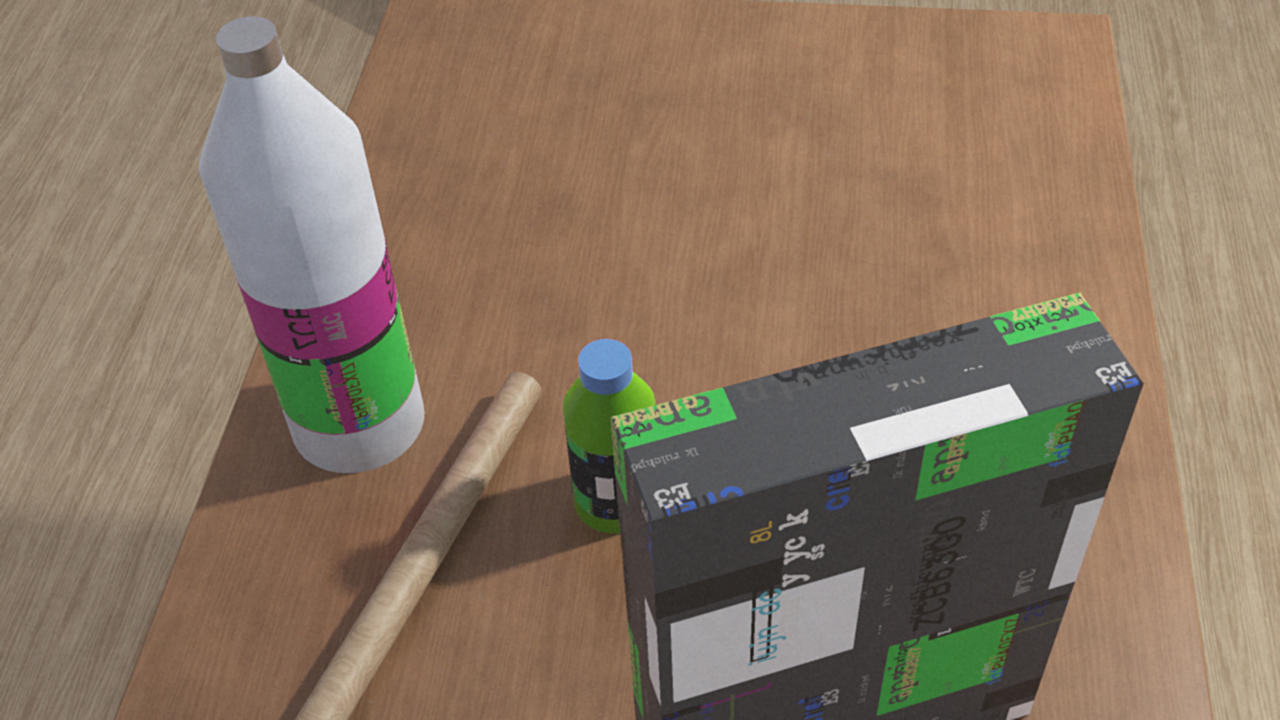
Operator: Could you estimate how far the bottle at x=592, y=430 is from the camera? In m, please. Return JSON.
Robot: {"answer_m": 0.84}
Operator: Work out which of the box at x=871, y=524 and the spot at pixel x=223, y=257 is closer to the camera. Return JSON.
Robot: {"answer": "box at x=871, y=524"}
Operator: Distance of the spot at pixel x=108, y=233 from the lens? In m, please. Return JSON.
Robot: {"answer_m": 2.48}
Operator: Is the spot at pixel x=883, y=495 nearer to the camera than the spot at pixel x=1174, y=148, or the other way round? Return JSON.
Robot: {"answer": "spot at pixel x=883, y=495"}
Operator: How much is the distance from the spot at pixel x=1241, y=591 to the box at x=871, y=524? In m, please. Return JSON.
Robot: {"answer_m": 1.52}
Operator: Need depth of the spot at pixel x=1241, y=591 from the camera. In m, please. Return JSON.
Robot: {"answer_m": 1.95}
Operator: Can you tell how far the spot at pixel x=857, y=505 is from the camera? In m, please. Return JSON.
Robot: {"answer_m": 0.60}
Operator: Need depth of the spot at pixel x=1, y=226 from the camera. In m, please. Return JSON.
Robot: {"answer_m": 2.51}
